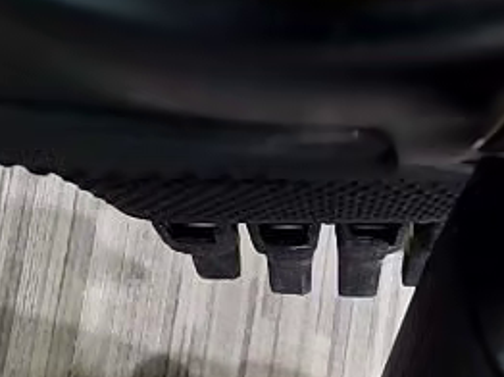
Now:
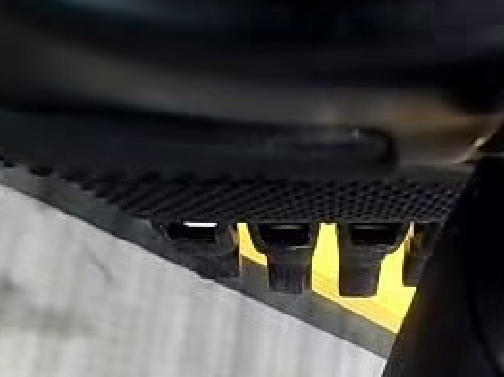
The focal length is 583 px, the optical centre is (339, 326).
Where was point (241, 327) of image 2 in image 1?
hidden
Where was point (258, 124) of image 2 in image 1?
on the gripper
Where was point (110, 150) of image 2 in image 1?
on the gripper
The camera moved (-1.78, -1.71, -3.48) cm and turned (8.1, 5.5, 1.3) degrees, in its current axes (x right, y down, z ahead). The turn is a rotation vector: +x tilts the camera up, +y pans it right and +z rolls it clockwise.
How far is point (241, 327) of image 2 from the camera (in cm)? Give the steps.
Match in image 1: hidden, so can't triangulate
Depth: about 78.1 cm
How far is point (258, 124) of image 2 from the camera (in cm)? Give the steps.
Match in image 1: it moves with the camera, so can't triangulate
Depth: about 6.1 cm
